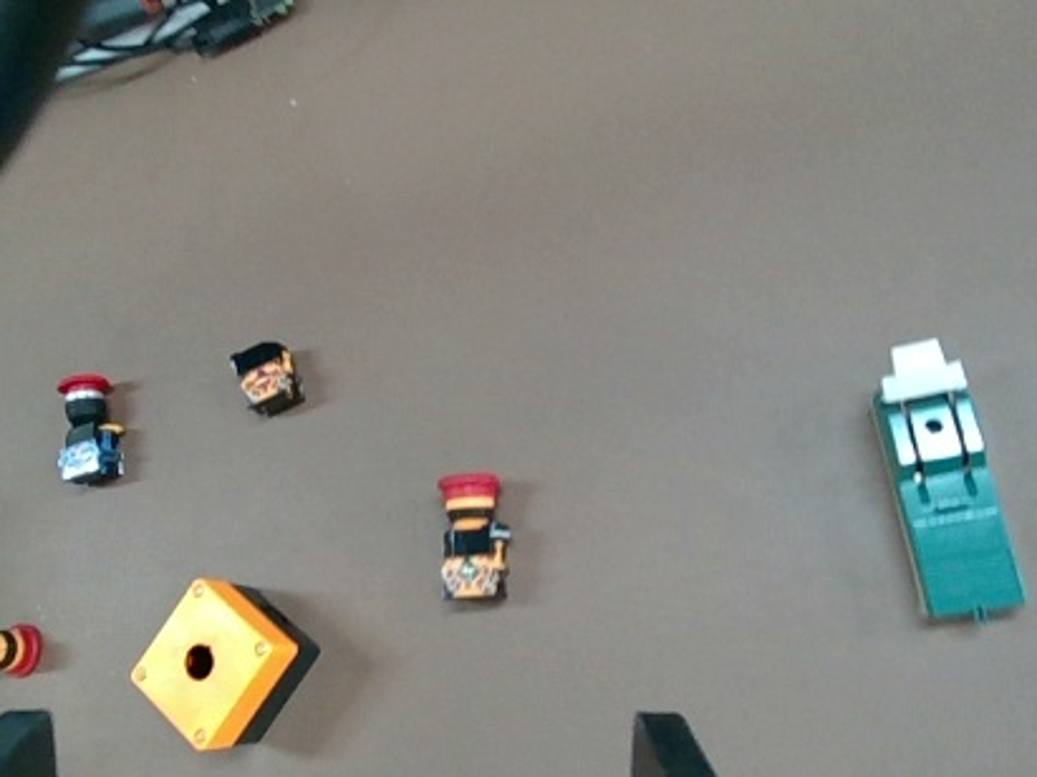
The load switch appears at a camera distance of 19.3 inches.
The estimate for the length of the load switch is 5.5 inches.
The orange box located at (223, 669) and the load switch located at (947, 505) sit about 16.2 inches from each other.
